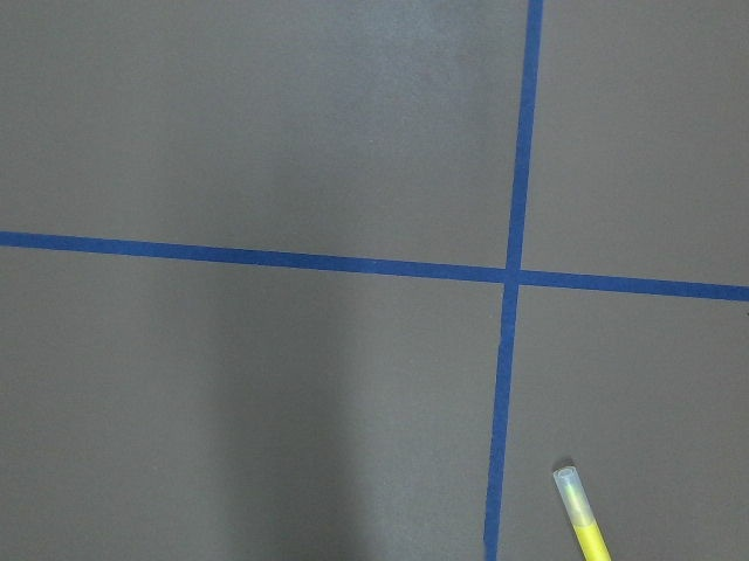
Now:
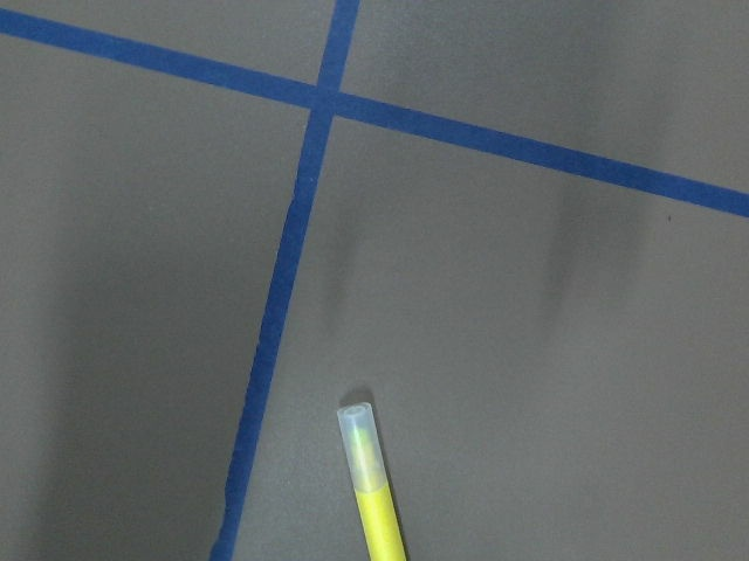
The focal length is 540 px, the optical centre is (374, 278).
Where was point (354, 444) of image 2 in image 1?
[569, 495]
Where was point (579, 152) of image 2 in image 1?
[679, 280]
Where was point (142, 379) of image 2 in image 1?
[420, 473]
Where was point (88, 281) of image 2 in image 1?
[377, 414]
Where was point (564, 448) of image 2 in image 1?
[708, 476]
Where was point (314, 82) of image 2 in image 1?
[503, 266]
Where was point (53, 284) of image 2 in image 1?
[355, 419]
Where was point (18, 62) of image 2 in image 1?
[318, 285]
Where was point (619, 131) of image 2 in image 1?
[702, 263]
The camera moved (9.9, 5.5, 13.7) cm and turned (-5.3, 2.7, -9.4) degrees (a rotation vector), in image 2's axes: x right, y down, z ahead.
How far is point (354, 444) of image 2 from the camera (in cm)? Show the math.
Match in image 1: (569, 495)
Lens distortion: small
Corrected for the turn = (569, 495) rotated by (5.3, -2.7, 9.4) degrees = (503, 462)
Parallax in x = 503 − 354 = 149 px
Pixels from centre = 503 − 374 = 129 px
Depth = (focal length × move right − pixels from centre × move ahead) / parallax = (540 × 9.9 − 129 × 13.7) / 149 = (5346 − 1767.3) / 149 = 3578.7 / 149 = 24.0 cm
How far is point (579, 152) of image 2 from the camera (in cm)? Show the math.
Match in image 1: (679, 280)
Lens distortion: small
Corrected for the turn = (679, 280) rotated by (5.3, -2.7, 9.4) degrees = (646, 277)
Parallax in y = 277 − 152 = 125 px
Pixels from centre = 277 − 278 = -1 px
Depth = (focal length × move down − pixels from centre × move ahead) / parallax = (540 × 5.5 − (-1) × 13.7) / 125 = (2970 − (-13.7)) / 125 = 2983.7 / 125 = 23.9 cm
